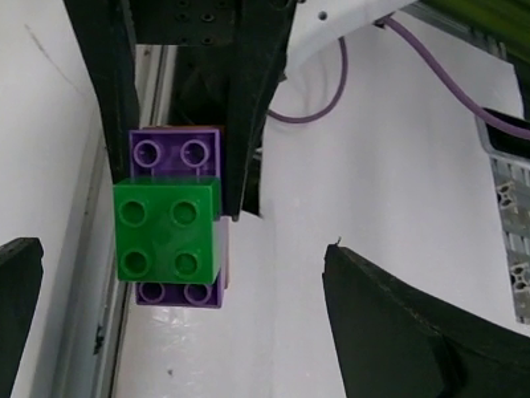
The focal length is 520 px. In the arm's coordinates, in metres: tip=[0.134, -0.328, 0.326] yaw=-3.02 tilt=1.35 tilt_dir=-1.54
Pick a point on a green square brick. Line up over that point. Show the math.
Green square brick: pixel (166, 218)
Spot straight below the gripper: (156, 273)
Offset right in the image ≈ 0.000 m
Offset up in the image ≈ 0.015 m
Image right, in the arm's axes = (cos(yaw), sin(yaw)) = (cos(-3.02), sin(-3.02)) = (-0.993, -0.121)
Image up, in the arm's axes = (-sin(yaw), cos(yaw)) = (0.121, -0.993)
Move = offset right × image right + offset up × image up = 0.000 × (-0.993, -0.121) + 0.015 × (0.121, -0.993) = (0.002, -0.015) m
Target = tip + move = (0.134, -0.328) + (0.002, -0.015) = (0.136, -0.343) m
Distance to move = √(0.002² + (-0.015)²) = 0.015 m
Lined up before the move (within 0.02 m)? 0.015 < 0.02, so yes
